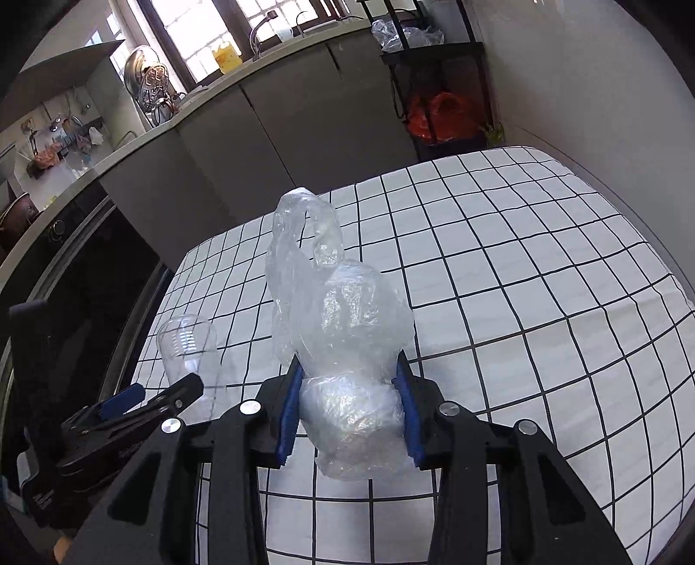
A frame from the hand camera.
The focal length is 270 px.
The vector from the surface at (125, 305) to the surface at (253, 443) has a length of 0.777 m.
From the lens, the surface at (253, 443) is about 0.067 m away.
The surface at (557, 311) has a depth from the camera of 0.157 m.
